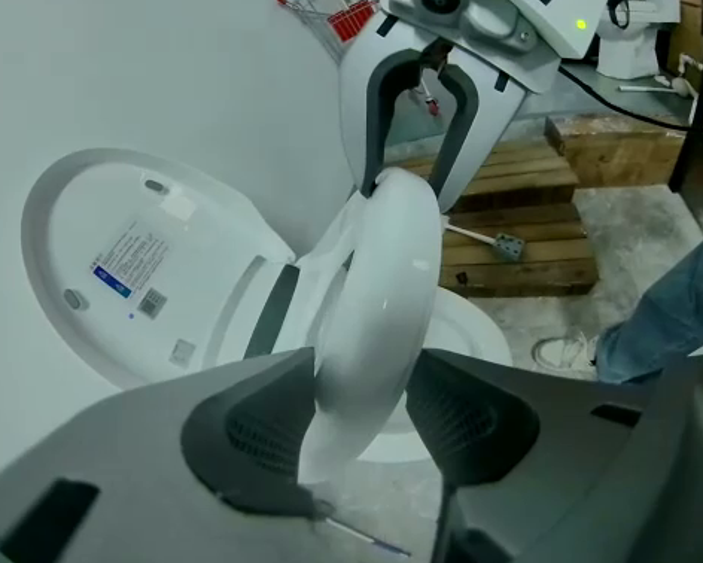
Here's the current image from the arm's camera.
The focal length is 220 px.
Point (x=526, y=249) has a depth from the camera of 26.4 inches.
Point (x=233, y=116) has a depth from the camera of 20.9 inches.
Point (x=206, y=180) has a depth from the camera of 15.6 inches.
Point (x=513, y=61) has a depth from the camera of 2.6 inches.
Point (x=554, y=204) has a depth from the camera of 26.1 inches.
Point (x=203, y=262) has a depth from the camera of 17.3 inches.
